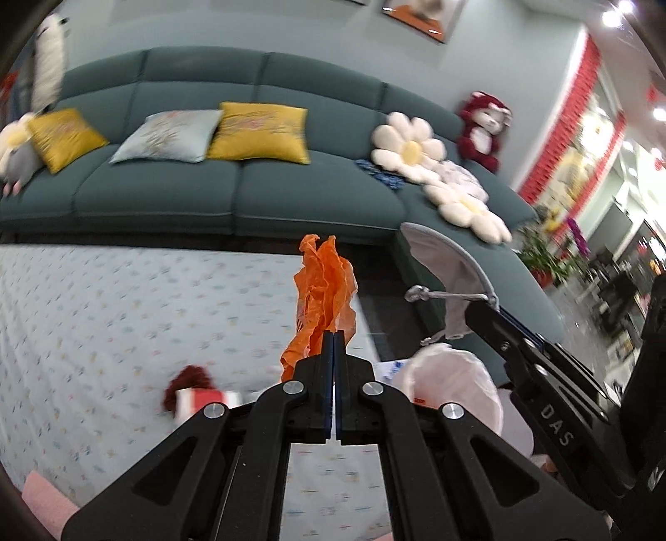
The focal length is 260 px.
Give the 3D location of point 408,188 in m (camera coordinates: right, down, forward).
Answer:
(0.380, -0.417, 1.225)

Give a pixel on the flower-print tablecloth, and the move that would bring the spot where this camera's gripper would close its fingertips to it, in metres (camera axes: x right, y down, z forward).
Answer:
(125, 300), offset (-0.390, 0.021, 0.230)

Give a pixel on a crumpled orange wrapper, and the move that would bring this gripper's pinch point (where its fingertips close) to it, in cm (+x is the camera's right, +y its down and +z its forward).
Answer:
[325,287], offset (-0.5, -2.4, 3.1)

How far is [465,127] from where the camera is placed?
1.50 metres

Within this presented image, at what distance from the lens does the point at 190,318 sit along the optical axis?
0.39m

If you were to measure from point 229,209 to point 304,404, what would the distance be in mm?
874

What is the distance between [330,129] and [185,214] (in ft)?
2.89

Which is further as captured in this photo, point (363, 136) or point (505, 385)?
point (363, 136)

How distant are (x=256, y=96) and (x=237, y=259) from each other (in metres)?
1.06

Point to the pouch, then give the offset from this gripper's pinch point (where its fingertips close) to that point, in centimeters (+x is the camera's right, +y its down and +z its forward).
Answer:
(454, 271), offset (8.0, -3.4, 2.8)

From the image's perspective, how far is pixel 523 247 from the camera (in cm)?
156.0

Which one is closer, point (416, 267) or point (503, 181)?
point (416, 267)

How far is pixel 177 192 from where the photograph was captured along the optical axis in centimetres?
73.8

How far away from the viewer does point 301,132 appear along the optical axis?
1.07 meters

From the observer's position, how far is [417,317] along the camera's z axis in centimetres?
118.6

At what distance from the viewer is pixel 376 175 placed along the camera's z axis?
116.1cm

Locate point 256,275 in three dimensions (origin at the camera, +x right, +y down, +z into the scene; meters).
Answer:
(-0.159, 0.011, 0.509)

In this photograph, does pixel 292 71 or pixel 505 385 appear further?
pixel 292 71

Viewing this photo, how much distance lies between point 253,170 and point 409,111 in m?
1.09

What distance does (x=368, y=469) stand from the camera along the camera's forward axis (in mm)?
298
